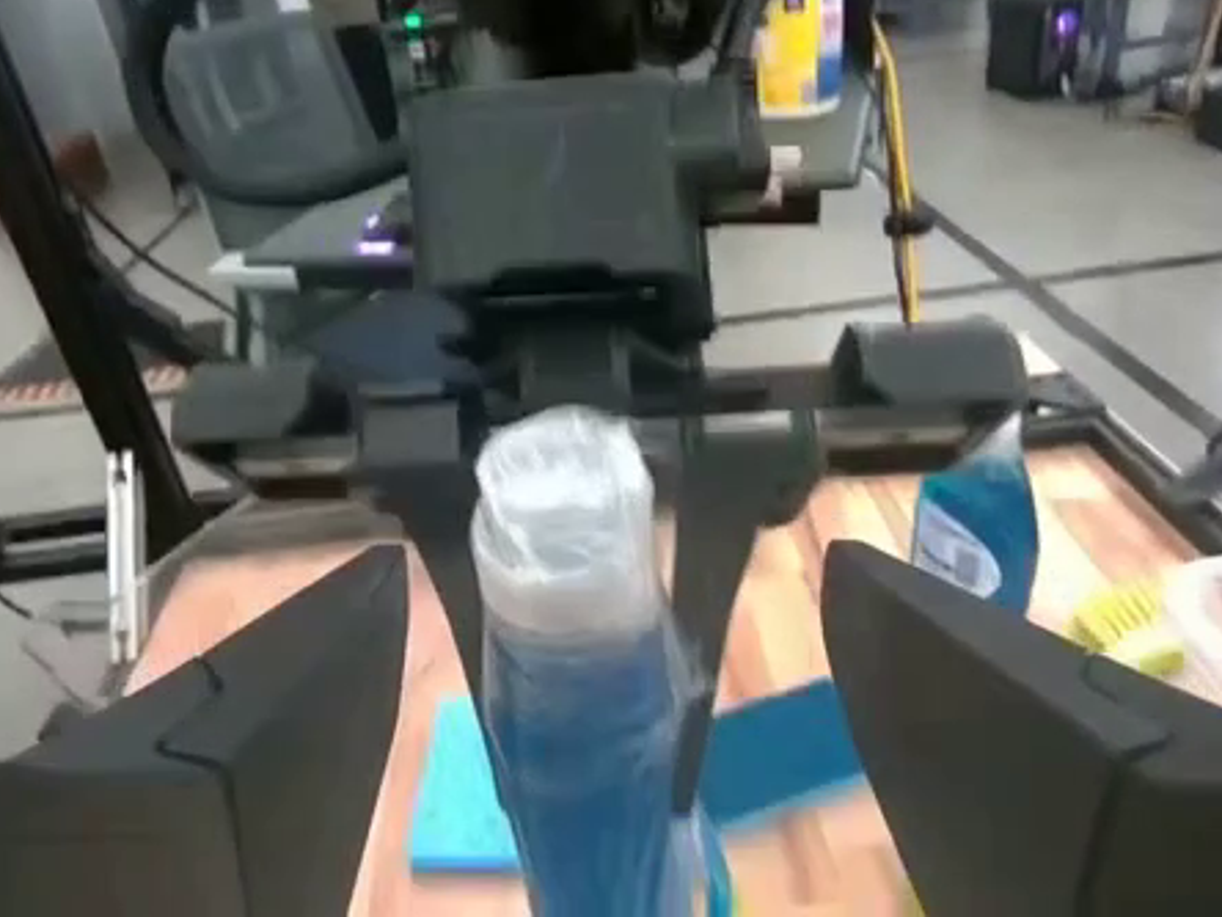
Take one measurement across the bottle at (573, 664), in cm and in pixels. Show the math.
Real size ≈ 3.4 cm
Opposite edges: (485, 670), (680, 657)
Size in the image = √((680 - 485)² + (670 - 657)²) = 195 px
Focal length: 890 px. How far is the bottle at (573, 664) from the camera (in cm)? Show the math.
Distance = focal length · real size / size in the image = 890 · 3.4 / 195 = 15.5 cm
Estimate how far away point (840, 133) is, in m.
0.992
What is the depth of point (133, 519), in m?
0.662
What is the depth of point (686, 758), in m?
0.167
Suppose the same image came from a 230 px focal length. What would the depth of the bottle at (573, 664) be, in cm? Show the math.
Distance = focal length · real size / size in the image = 230 · 3.4 / 195 = 4.0 cm
